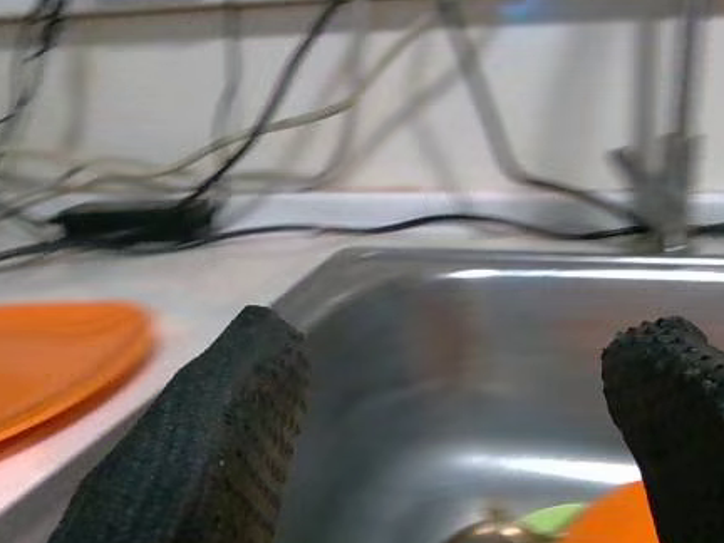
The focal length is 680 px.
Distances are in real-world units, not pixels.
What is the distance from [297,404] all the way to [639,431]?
0.163 feet

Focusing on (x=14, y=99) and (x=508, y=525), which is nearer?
(x=508, y=525)

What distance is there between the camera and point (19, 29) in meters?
0.681

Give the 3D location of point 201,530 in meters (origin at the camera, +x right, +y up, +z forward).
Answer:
(-0.015, -0.025, 0.064)

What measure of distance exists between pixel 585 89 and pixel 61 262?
470 millimetres

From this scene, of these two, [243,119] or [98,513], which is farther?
[243,119]

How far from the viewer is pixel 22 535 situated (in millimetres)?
227

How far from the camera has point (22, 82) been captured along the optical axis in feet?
2.296

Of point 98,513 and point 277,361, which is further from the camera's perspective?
point 277,361

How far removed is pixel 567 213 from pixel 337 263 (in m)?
0.205

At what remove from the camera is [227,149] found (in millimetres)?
632

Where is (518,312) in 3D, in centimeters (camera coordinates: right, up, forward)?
(12.0, -3.1, 50.2)

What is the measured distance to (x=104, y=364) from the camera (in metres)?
0.337

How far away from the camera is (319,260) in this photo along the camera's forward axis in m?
0.551

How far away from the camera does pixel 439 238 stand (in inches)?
22.94

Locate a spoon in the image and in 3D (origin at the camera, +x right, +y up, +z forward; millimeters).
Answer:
(490, 542), at (86, -180, 434)

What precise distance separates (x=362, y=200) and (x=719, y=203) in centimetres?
31.2

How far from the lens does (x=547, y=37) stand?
546 mm
